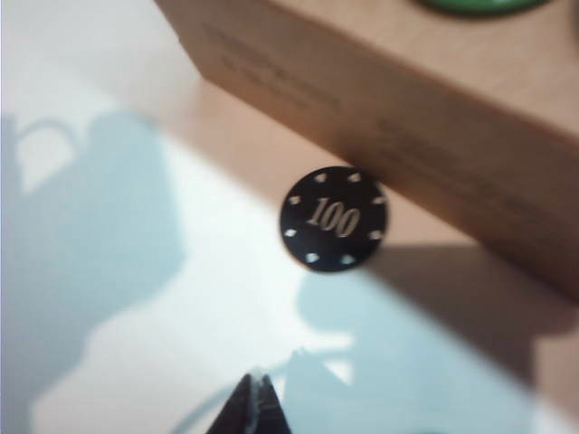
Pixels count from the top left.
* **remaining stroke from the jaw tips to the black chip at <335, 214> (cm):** 6.0
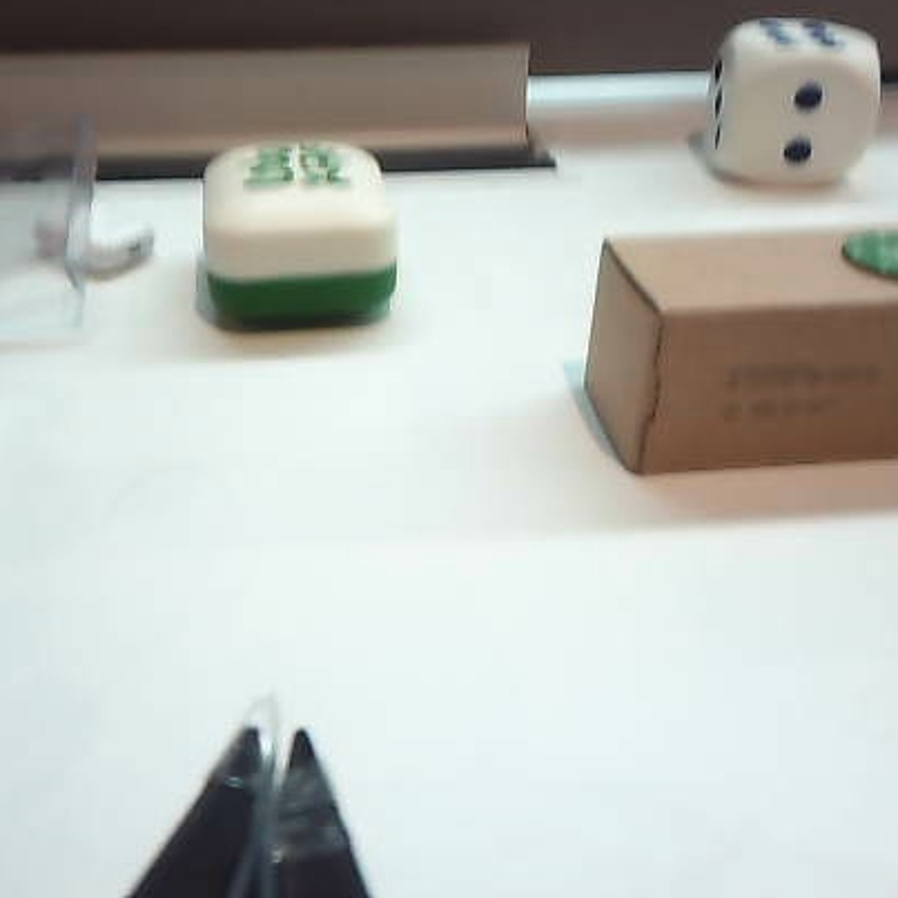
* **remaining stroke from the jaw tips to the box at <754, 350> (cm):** 24.2
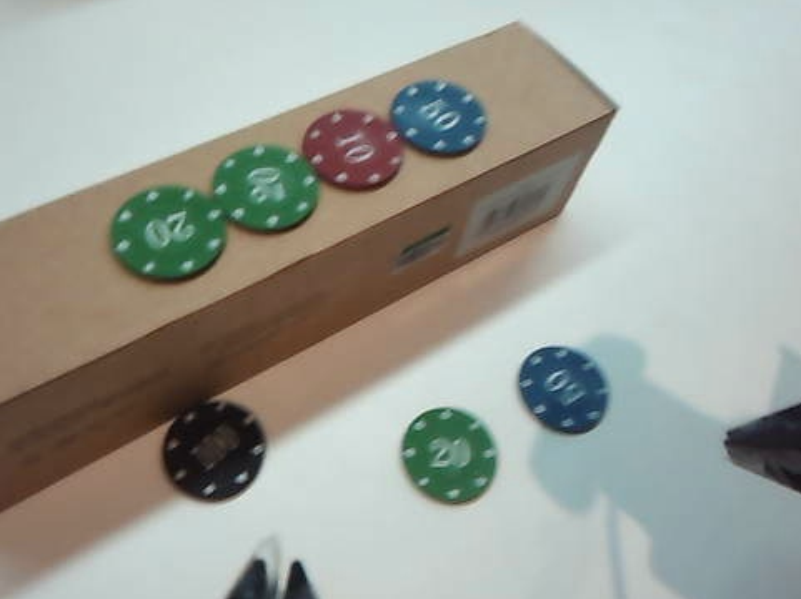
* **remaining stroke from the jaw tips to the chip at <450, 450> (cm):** 16.5
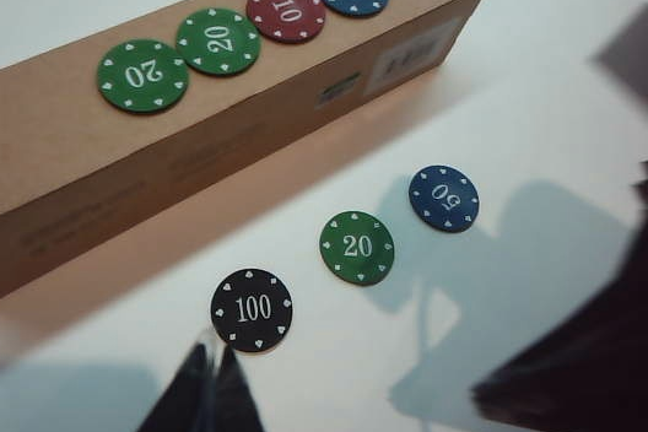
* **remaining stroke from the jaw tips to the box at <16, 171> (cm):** 11.6
